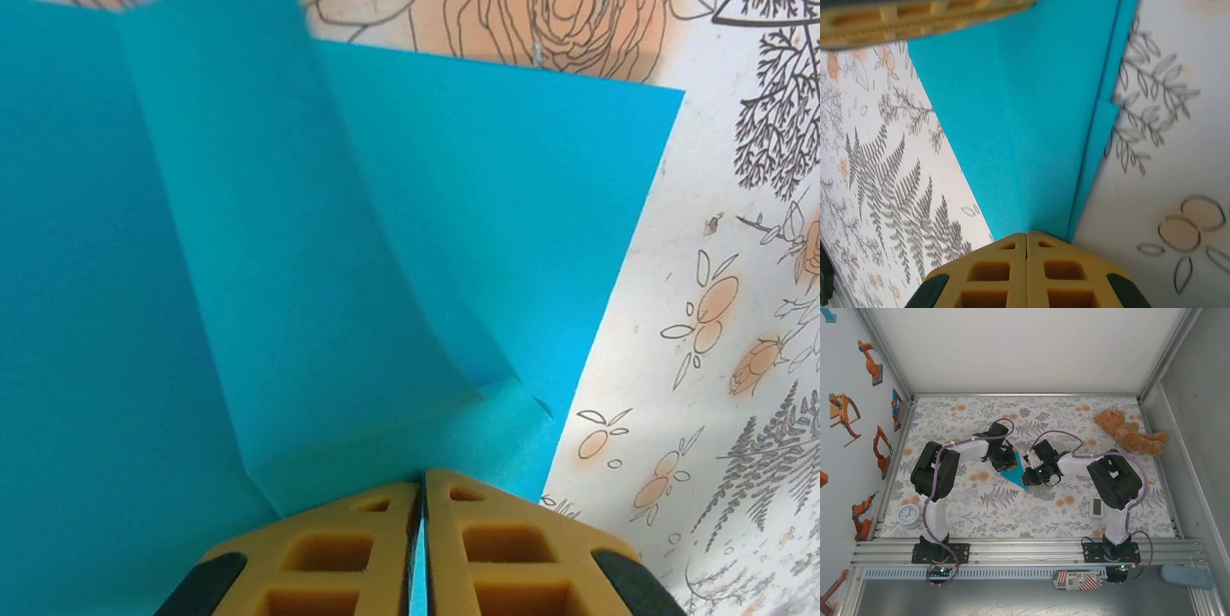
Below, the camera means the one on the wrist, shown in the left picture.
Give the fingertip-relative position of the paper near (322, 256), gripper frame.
left by 12 mm, then up by 50 mm, then back by 9 mm
